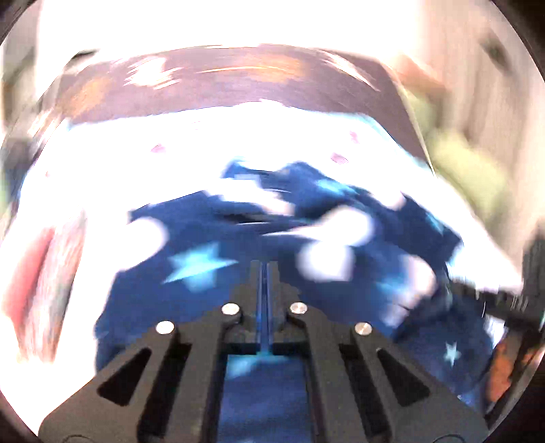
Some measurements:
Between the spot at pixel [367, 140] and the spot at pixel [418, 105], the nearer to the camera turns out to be the spot at pixel [367, 140].
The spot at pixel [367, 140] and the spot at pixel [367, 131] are 5 centimeters apart.
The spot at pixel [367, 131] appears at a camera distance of 71 centimeters.
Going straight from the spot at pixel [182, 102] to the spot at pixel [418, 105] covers 123 centimeters.
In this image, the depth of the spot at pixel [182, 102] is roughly 66 centimeters.
